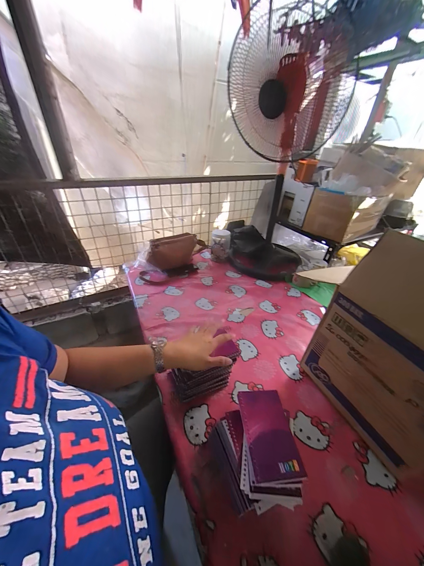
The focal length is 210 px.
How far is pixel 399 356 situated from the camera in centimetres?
37.6

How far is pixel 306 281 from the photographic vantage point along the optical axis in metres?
0.96

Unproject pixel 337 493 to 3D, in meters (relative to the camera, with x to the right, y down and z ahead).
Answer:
(0.242, 0.406, 0.404)

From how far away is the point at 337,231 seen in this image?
0.98 m

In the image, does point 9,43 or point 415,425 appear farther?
point 9,43

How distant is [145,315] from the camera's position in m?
0.78

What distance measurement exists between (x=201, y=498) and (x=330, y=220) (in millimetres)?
1073

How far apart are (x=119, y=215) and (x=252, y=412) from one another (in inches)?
37.26

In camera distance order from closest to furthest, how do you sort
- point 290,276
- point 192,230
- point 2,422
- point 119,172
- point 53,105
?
point 2,422, point 53,105, point 290,276, point 192,230, point 119,172

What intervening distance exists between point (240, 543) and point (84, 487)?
34.8 centimetres

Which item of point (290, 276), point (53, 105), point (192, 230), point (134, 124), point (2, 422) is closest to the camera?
point (2, 422)

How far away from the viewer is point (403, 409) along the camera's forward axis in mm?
381

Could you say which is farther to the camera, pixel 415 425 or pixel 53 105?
pixel 53 105

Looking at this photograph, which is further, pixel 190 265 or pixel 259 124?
pixel 190 265

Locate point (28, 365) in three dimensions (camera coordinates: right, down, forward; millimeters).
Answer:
(-192, 86, 219)

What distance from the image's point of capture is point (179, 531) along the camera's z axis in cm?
84.1

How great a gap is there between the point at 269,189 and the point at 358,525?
1338 mm

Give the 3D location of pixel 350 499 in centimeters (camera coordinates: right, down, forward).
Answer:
(26.4, 41.1, 39.8)

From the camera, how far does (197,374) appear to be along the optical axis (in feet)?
1.55

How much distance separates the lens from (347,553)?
33.9 cm

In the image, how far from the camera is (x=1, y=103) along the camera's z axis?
2.418 ft

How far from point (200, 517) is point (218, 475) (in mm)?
66

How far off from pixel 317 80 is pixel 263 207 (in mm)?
603
